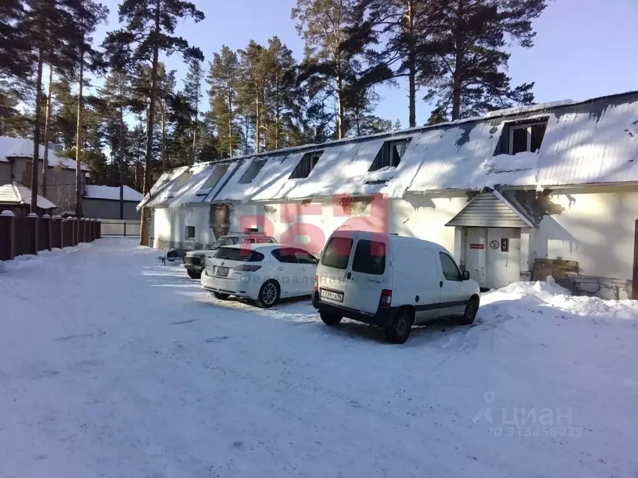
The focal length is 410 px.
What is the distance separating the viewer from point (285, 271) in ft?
34.0

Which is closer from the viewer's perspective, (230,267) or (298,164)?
(230,267)

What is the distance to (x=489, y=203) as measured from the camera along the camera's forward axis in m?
12.3

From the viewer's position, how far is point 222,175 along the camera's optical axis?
2508 cm

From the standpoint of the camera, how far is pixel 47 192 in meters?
46.1

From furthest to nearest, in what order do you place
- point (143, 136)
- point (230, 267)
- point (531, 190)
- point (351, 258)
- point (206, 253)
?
point (143, 136) > point (206, 253) > point (531, 190) > point (230, 267) > point (351, 258)

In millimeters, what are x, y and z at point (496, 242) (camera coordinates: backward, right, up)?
(-12797, 5575, -107)

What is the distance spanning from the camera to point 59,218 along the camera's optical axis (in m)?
25.1

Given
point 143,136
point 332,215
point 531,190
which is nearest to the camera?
point 531,190

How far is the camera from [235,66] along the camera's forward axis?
4094 cm

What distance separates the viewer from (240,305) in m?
10.1

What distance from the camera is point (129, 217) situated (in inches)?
2206

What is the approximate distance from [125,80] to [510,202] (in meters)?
41.5

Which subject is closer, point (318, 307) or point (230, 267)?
point (318, 307)

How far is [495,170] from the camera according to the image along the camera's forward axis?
42.2 ft

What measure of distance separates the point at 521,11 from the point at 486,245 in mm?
14314

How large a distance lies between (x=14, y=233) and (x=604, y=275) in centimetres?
2112

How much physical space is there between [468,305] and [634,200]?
5618 mm

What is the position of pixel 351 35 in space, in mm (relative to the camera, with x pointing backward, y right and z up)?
(-23609, 1855, 11798)

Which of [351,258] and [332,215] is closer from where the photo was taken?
[351,258]

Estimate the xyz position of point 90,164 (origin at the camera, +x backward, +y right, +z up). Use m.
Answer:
(-54.66, -30.65, 10.05)

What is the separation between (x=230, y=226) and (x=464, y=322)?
15537mm

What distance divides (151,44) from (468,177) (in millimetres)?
22597
